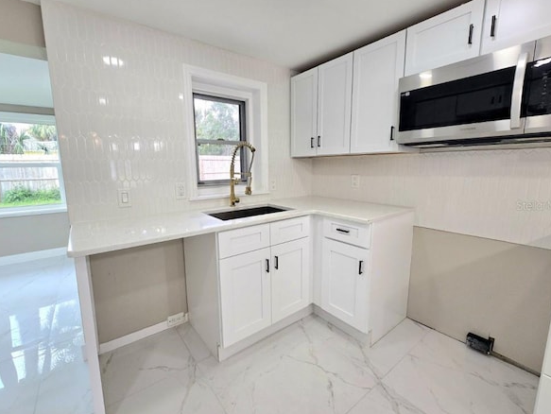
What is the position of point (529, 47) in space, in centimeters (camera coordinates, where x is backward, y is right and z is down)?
(-121, 118, -74)

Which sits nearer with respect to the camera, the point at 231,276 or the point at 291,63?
the point at 231,276

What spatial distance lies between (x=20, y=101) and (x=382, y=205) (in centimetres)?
476

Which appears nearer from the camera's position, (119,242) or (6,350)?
(119,242)

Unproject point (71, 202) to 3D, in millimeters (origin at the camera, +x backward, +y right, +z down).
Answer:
(-1541, -1286, -28)

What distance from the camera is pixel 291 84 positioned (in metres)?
2.53

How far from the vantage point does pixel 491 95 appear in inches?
52.5

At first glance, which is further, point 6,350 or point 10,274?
point 10,274

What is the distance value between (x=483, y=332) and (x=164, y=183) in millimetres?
2478

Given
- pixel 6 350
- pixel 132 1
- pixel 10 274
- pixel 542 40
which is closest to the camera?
pixel 542 40

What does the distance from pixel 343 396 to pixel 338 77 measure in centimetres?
224

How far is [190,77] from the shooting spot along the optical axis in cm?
189

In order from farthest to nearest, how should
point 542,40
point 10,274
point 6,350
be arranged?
point 10,274 → point 6,350 → point 542,40

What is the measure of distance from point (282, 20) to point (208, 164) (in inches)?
49.8

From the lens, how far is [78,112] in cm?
152

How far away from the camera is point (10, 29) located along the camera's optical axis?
4.52ft

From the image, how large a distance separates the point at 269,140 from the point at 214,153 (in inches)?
22.0

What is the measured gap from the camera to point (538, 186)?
1.50 metres

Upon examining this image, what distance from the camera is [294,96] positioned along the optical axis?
2510 mm

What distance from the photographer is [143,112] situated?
1728mm

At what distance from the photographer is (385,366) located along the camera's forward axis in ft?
5.43

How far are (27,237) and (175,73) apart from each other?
144 inches

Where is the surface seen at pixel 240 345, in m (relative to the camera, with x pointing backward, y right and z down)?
(-1.78, -0.25, 0.97)
